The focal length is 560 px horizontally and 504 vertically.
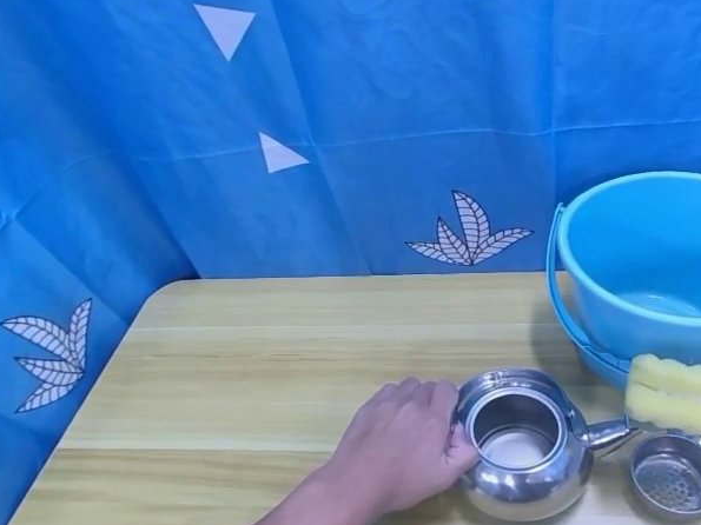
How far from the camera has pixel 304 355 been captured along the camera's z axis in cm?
66.5

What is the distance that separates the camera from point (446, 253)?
2.234 feet

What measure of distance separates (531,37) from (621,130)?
139mm

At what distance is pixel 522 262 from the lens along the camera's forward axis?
0.671 m

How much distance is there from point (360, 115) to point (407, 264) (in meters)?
0.235

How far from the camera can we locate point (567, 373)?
56.4 cm

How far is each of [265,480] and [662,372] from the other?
1.270 feet

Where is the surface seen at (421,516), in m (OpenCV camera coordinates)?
(0.064, 0.254, 0.493)

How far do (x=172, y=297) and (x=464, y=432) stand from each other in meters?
0.491

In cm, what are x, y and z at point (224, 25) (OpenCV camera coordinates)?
(-10.7, -23.1, 51.9)

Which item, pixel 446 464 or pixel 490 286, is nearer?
pixel 446 464

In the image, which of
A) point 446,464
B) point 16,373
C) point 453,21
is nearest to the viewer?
point 446,464

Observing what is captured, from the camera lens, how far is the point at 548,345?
1.928ft

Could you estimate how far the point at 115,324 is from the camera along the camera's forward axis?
762mm

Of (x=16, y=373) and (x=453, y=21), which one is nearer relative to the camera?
(x=453, y=21)

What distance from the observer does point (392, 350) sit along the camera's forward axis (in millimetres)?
640

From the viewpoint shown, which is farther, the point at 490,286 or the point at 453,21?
the point at 490,286

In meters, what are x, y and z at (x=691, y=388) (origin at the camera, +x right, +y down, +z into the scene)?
(0.240, 0.099, 0.357)

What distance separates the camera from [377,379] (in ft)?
2.016

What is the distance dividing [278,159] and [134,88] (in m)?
0.148

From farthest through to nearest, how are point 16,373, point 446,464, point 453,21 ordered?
1. point 16,373
2. point 453,21
3. point 446,464

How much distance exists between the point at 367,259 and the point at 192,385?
0.845 ft

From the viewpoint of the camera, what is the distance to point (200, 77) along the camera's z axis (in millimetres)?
561
